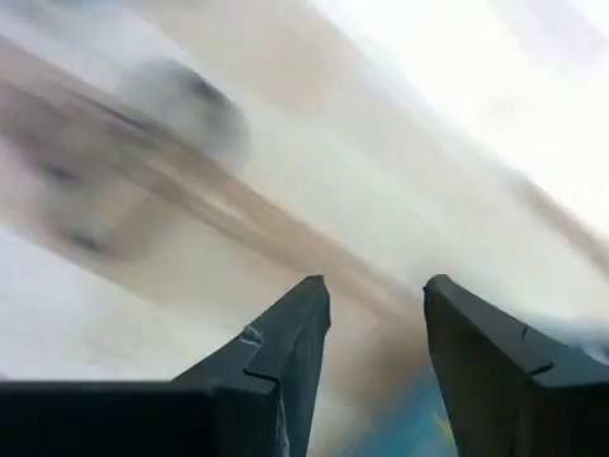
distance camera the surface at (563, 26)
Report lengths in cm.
18.8 cm
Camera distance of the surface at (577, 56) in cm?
19.0 cm
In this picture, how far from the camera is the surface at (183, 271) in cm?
16.3 cm
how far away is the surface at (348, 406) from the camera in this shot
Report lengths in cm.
17.7 cm
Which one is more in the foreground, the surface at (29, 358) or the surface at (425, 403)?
The surface at (29, 358)
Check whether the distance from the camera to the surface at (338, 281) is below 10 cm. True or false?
False
